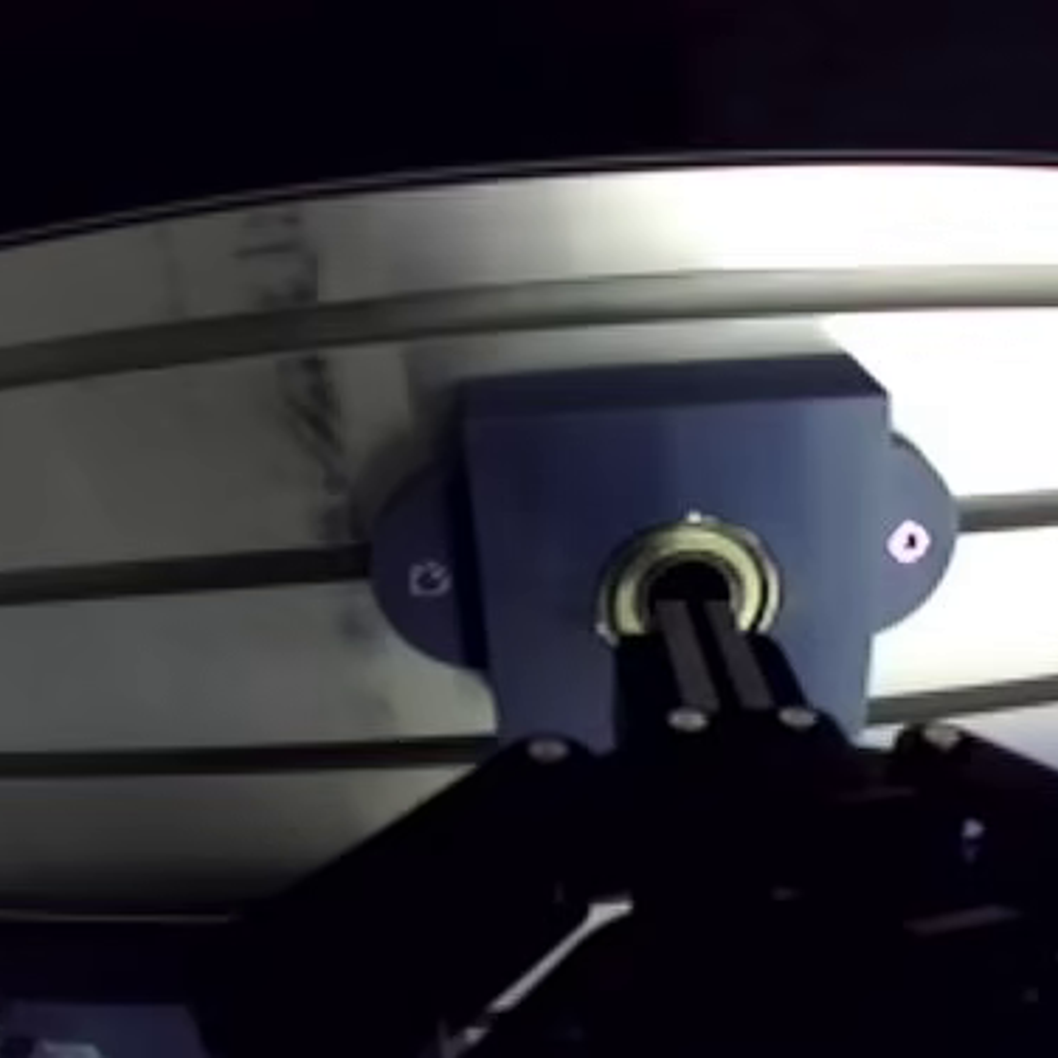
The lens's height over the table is twenty centimetres.
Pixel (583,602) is three centimetres above the table.
